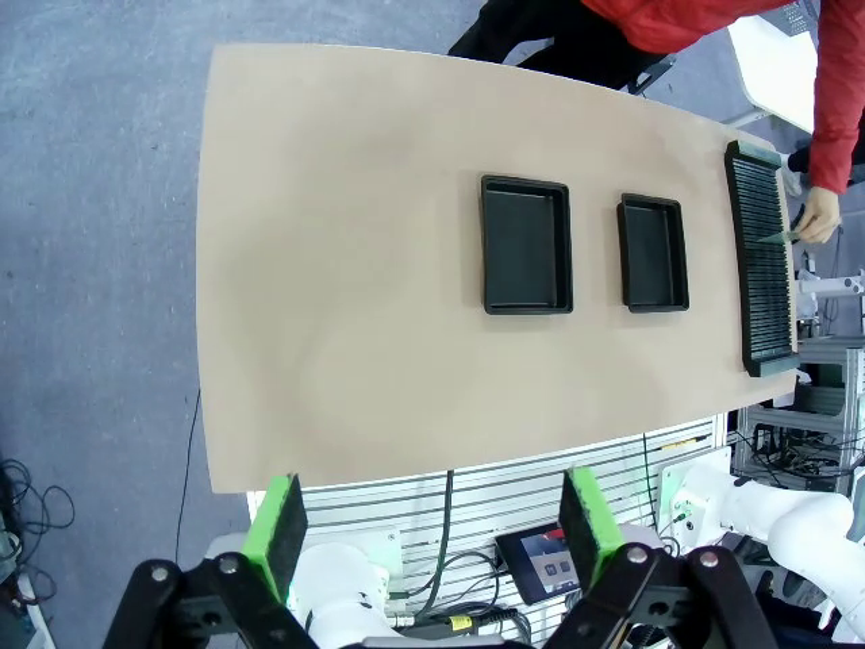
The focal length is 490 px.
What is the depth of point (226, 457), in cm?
55.4
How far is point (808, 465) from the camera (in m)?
2.011
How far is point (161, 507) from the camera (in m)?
1.286
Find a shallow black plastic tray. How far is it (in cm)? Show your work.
Position in the image: (527, 212)
Edges: (525, 181), (528, 313)
Apparent size = √((528 - 525)² + (313 - 181)²) = 132 px
Actual size ≈ 18.8 cm
Distance = focal length · actual size / apparent size = 490 · 18.8 / 132 = 69.8 cm
